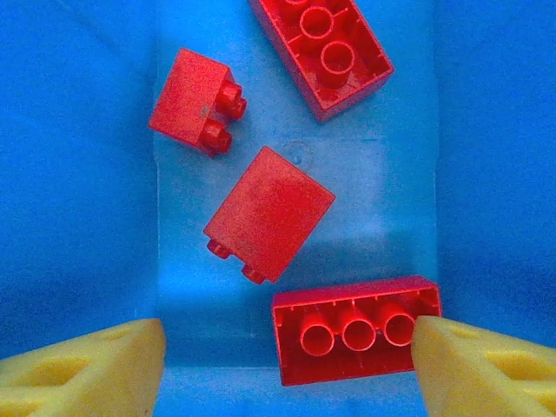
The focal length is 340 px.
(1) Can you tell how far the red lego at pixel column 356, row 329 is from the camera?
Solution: 5.1 inches.
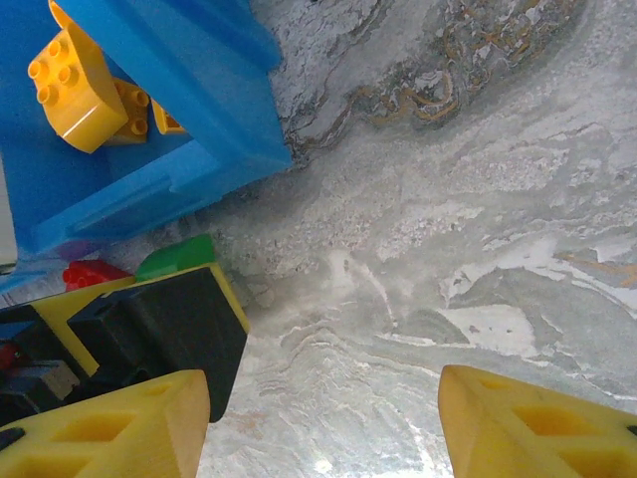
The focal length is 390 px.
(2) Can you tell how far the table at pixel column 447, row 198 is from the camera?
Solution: 6.3 inches.
